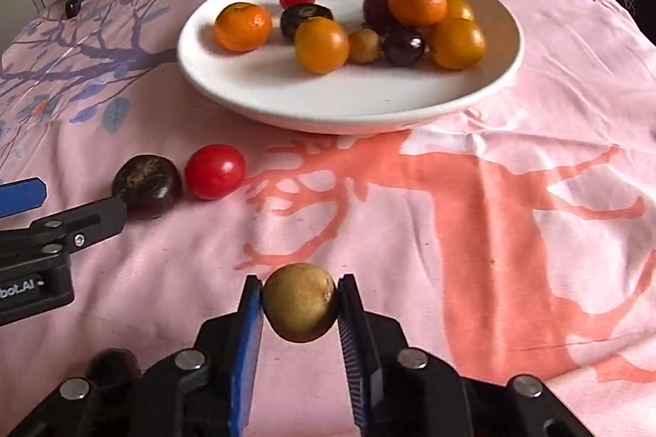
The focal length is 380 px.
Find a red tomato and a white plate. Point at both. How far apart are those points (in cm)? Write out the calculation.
Red tomato: at (214, 172), depth ≈ 19.3 cm
White plate: at (350, 104), depth ≈ 23.2 cm
Gap across the image ≈ 8.6 cm
Depth gap = 23.2 − 19.3 = 3.9 cm
Total distance = √(gap across the image² + depth gap²) = √(8.6² + 3.9²) = 9.4 cm
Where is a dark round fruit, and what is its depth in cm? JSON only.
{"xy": [147, 177], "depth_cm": 19.7}
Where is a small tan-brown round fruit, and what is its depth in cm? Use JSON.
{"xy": [299, 302], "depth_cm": 10.3}
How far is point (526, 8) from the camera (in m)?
0.30
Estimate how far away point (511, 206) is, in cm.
17.7
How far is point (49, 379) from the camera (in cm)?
14.4
